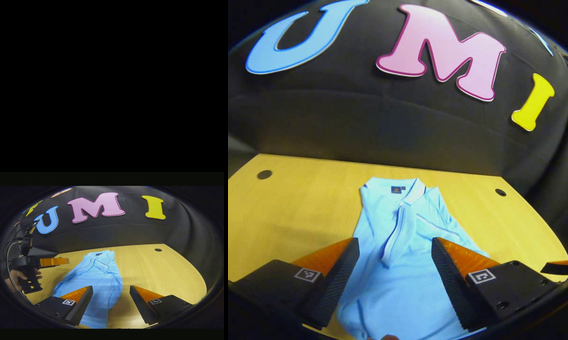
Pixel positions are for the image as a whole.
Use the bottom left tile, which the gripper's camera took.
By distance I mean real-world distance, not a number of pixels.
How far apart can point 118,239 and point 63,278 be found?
0.514 meters

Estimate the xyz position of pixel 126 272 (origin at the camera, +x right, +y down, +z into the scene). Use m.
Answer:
(0.065, 0.086, 0.307)

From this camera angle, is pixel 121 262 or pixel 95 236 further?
pixel 95 236

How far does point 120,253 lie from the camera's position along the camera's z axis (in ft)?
1.572

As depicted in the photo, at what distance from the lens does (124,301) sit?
18.0 centimetres

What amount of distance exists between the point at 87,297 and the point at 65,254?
27.93 inches

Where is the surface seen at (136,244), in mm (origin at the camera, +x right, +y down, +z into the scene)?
(214, -118, 590)

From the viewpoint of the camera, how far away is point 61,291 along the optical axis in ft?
0.706

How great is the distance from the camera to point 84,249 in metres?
0.633

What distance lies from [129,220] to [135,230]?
0.367ft

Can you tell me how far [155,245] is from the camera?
1.820 ft

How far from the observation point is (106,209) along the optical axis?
1.206 ft

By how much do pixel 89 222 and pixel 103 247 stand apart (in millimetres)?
285

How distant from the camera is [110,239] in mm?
567

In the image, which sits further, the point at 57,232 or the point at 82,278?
the point at 57,232

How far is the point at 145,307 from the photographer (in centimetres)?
5.6

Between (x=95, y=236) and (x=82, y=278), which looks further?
(x=95, y=236)
